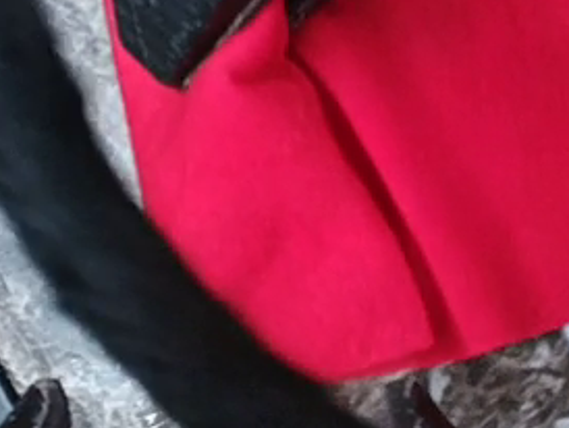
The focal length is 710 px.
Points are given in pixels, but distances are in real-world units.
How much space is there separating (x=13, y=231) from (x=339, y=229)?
64 mm

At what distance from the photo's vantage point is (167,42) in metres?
0.10

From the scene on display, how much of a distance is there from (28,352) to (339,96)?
7.4cm

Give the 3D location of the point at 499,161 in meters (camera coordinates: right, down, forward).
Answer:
(0.038, -0.009, 0.121)

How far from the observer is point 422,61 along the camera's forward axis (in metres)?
0.12

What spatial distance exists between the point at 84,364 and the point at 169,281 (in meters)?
0.02

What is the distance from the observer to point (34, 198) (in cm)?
12.7

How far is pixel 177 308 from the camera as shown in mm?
126

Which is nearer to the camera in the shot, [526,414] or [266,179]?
[266,179]

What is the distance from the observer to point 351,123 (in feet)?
0.38

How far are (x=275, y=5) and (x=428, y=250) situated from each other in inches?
1.88

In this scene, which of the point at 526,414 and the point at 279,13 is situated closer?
the point at 279,13

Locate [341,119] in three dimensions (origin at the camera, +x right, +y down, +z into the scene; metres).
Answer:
(0.009, -0.016, 0.117)

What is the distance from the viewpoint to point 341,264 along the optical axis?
0.10 meters

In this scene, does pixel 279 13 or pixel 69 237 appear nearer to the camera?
pixel 279 13

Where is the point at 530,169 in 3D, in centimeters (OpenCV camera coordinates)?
(4.4, -0.7, 12.1)

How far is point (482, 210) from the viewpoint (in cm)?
12.0

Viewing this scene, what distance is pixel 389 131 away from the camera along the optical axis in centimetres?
11.8

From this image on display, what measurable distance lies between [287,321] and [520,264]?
46mm

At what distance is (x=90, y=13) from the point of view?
127mm
